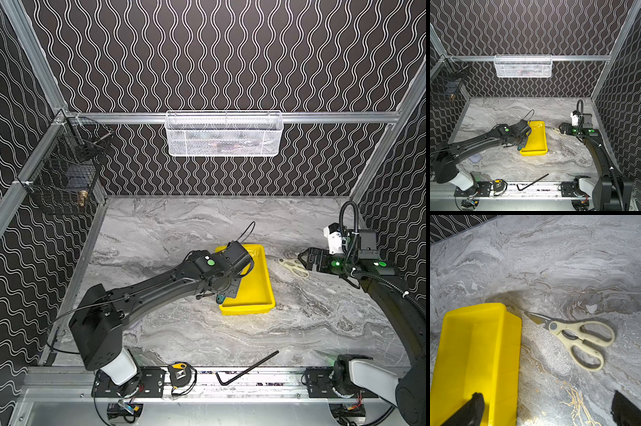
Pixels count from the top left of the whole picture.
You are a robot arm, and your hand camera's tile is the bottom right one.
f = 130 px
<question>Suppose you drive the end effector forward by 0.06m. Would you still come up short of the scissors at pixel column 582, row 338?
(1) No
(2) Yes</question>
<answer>2</answer>
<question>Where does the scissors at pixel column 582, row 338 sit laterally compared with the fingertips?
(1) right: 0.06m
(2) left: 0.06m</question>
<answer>1</answer>
